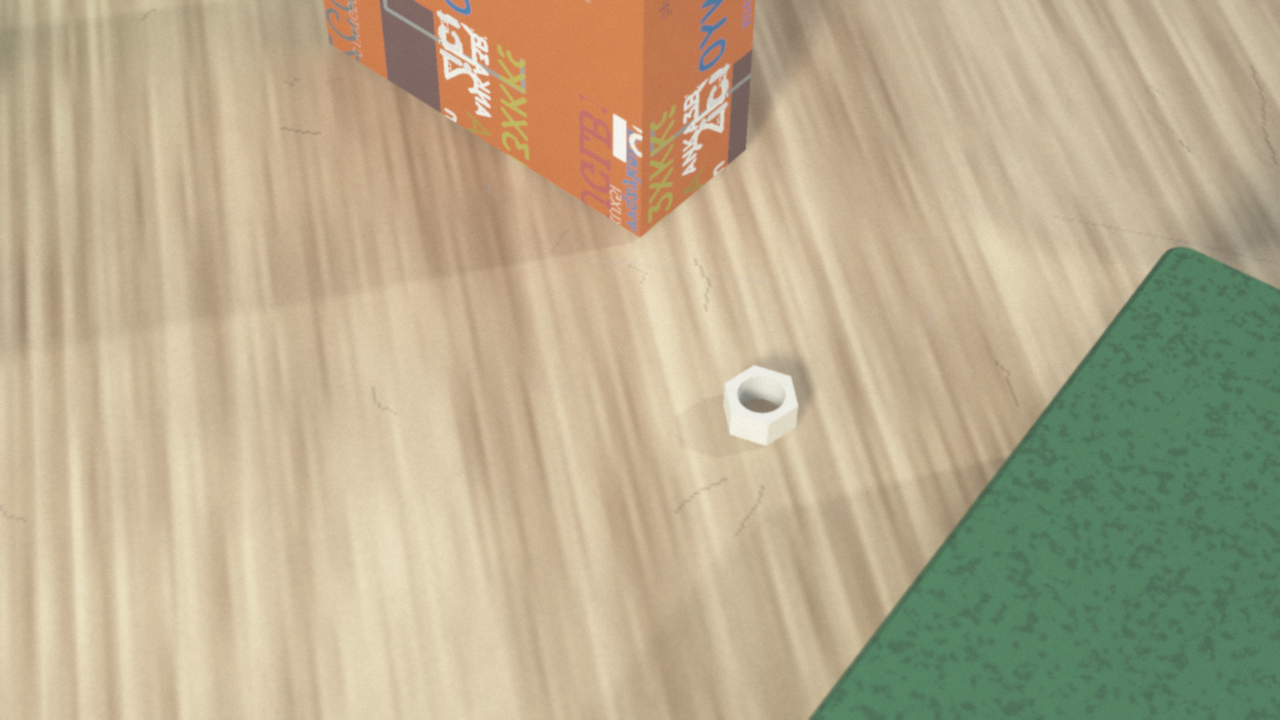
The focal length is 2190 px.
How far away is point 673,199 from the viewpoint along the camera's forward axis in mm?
340

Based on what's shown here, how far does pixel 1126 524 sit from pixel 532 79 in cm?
12.3

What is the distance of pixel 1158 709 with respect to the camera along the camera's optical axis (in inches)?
9.41

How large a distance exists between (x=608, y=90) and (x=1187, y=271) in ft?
0.292

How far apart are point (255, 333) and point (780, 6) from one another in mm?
111

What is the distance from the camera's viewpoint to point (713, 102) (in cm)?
33.4

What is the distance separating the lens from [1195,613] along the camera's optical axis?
9.74 inches

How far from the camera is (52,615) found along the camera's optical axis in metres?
0.292

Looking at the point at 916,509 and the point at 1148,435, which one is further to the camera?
the point at 916,509

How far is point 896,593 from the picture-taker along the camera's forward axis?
29.6cm

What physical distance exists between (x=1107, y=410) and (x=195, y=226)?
0.148 meters

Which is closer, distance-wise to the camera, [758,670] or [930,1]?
[758,670]

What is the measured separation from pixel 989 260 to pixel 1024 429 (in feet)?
0.110

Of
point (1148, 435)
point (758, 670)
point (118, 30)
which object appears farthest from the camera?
point (118, 30)

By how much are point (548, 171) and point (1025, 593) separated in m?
0.125

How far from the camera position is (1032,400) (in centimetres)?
31.8

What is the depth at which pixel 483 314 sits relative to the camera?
1.076 feet

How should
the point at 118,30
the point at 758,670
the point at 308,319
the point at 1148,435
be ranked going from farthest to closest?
the point at 118,30 > the point at 308,319 > the point at 758,670 > the point at 1148,435

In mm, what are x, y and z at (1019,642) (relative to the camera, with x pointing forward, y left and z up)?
(244, -42, -32)

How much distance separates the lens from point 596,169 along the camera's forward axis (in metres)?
0.335

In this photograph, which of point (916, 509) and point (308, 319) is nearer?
point (916, 509)

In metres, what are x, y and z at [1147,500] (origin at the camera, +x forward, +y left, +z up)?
(0.258, -0.060, -0.017)

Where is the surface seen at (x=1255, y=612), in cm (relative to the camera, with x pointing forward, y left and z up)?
(24.7, -7.0, -2.9)
